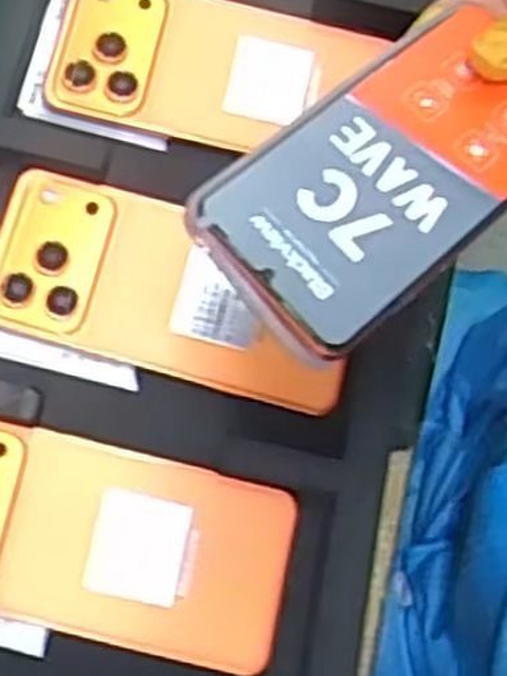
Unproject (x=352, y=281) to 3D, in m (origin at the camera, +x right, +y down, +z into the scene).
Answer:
(0.035, -0.020, 0.353)

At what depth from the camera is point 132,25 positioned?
46.8cm

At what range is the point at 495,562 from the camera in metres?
0.440

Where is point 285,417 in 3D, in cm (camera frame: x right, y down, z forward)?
(1.3, 3.4, 43.5)

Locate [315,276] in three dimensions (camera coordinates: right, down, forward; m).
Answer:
(0.022, -0.022, 0.350)

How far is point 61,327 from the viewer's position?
429mm

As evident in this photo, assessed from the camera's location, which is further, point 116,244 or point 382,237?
point 116,244

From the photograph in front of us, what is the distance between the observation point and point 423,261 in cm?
36.4

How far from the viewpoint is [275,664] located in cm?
41.1

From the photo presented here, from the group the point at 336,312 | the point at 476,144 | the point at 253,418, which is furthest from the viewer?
the point at 253,418

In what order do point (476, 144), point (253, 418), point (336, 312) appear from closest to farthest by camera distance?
point (336, 312) < point (476, 144) < point (253, 418)

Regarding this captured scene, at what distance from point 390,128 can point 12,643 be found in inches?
10.06

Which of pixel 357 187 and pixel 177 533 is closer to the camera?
pixel 357 187

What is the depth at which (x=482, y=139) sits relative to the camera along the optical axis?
0.391m

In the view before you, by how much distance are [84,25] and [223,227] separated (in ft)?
0.571

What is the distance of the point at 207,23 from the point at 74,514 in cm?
24.2

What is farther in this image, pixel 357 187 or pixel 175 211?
pixel 175 211

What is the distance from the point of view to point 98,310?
17.00 inches

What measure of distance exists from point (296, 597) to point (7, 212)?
207 millimetres

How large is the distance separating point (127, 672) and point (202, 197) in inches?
7.63

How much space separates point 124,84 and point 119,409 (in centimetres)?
15.2

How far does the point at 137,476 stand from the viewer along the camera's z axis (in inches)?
16.43

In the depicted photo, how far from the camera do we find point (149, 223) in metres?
0.445
